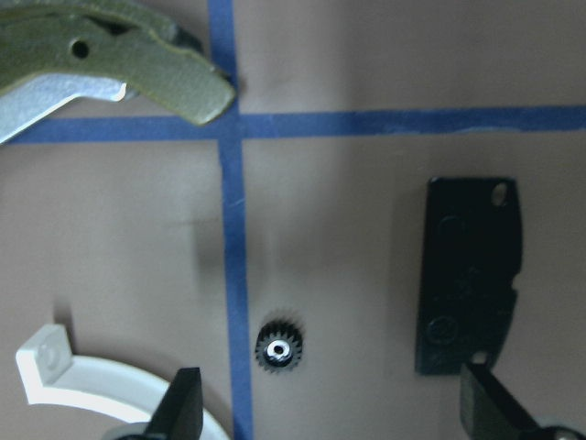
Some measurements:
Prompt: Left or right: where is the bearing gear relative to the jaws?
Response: Left.

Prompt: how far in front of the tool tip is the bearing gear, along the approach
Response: Roughly 1.3 inches.

